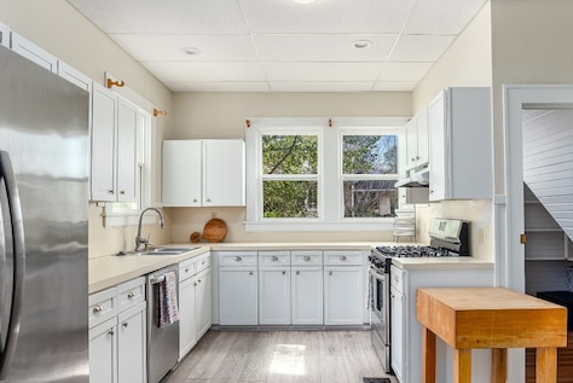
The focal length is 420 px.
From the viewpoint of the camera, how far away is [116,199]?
10.3 feet

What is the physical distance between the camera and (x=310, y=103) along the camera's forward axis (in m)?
5.01

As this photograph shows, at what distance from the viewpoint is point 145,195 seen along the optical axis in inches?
170

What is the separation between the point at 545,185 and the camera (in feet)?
14.4

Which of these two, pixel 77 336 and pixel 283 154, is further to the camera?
pixel 283 154

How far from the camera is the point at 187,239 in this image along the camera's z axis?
4943 millimetres

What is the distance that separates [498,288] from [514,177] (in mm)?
749

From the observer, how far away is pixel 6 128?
1.24m

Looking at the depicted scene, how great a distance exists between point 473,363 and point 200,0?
3.02 m

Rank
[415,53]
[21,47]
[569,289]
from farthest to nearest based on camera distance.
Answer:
[569,289], [415,53], [21,47]

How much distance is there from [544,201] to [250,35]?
352 centimetres

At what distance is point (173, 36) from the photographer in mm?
3483

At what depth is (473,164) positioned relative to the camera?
287 cm

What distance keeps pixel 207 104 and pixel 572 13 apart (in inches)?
143

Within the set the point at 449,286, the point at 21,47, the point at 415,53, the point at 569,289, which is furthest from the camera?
the point at 569,289

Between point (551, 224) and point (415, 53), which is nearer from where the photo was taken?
point (415, 53)

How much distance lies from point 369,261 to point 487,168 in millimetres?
1505

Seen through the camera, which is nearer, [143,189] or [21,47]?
[21,47]

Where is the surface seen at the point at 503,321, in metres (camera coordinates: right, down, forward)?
(1.12, 0.68, 2.12)

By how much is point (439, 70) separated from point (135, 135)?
2768mm

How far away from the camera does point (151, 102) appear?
441 cm

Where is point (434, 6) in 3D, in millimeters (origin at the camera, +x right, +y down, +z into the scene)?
(1029, -1279, 2937)

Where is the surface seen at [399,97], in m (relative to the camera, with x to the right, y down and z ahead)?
(1.34, -1.11, 4.97)
